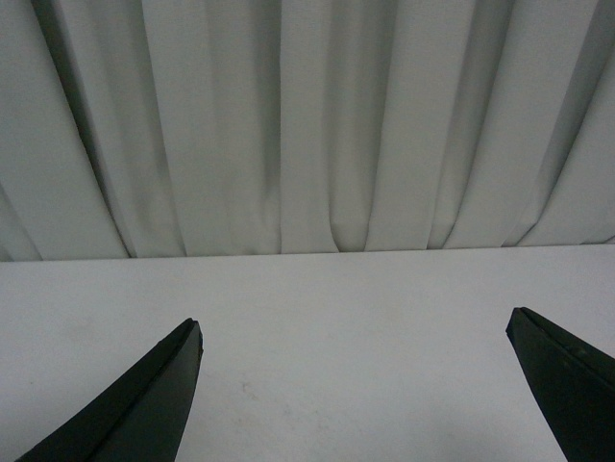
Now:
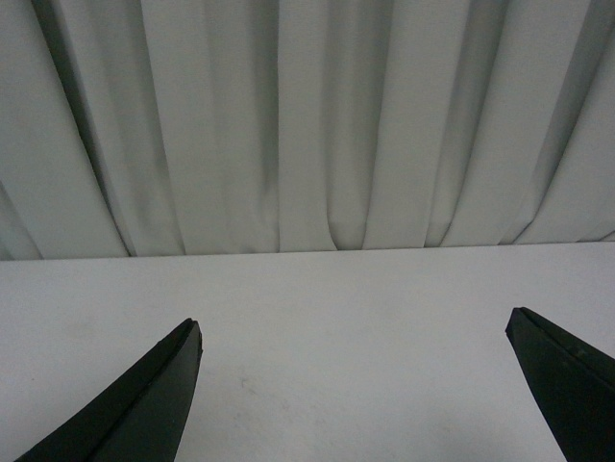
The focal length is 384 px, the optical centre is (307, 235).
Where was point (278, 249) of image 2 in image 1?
[279, 251]
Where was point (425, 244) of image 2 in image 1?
[427, 246]
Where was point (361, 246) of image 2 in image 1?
[363, 248]
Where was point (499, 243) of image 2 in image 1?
[502, 245]
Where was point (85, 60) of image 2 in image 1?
[85, 60]
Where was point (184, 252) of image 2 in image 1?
[184, 254]
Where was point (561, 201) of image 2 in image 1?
[565, 204]
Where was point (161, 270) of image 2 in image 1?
[162, 272]
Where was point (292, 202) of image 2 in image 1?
[294, 204]
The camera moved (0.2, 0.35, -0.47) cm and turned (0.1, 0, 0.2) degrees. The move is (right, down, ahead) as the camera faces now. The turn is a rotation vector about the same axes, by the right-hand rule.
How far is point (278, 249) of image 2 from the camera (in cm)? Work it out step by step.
In image 1: (279, 251)
Lens distortion: small
Without the rotation = (279, 251) rotated by (-0.1, 0, -0.2) degrees = (279, 252)
Shift in y = 252 − 249 = 3 px, too small to triangulate
Depth ≈ 59.2 cm
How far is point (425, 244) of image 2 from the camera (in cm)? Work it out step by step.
In image 1: (427, 246)
Lens distortion: small
Without the rotation = (427, 246) rotated by (-0.1, 0, -0.2) degrees = (427, 246)
Shift in x = 427 − 425 = 2 px, too small to triangulate
Depth ≈ 59.9 cm
